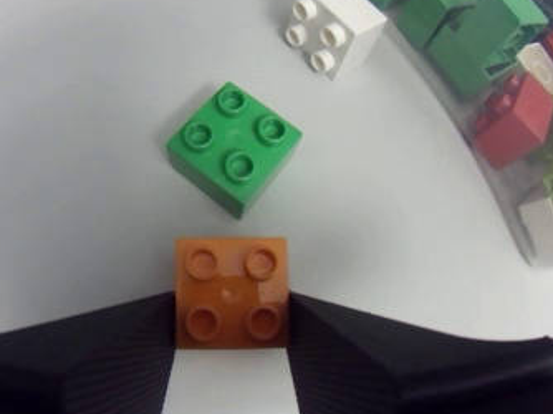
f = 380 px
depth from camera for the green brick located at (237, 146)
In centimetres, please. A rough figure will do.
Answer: Around 12 cm.
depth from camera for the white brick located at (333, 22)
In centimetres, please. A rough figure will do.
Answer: Around 12 cm.
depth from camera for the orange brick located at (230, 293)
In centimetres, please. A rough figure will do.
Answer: Around 9 cm.
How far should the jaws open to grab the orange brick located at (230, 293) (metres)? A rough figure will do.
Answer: Around 0.03 m.
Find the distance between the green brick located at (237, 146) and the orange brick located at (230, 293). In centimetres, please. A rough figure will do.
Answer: Around 5 cm.
